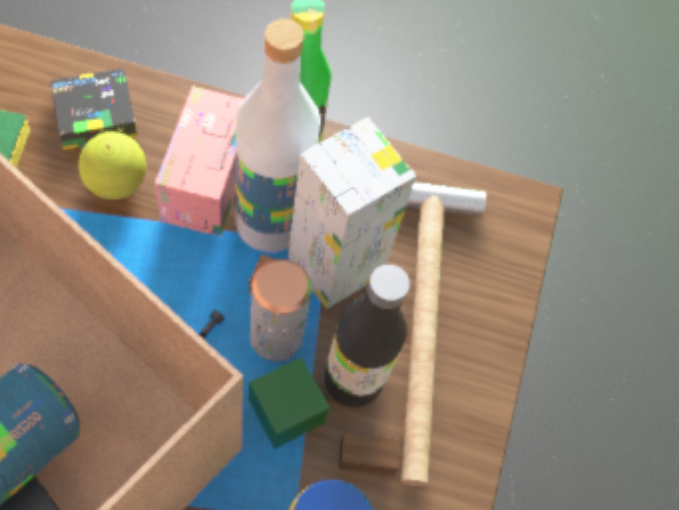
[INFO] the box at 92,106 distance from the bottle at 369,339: 44.5 centimeters
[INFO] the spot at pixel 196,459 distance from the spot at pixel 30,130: 47.0 centimeters
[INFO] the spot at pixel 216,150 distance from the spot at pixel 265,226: 9.4 centimeters
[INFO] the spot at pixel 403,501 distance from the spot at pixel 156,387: 26.3 centimeters
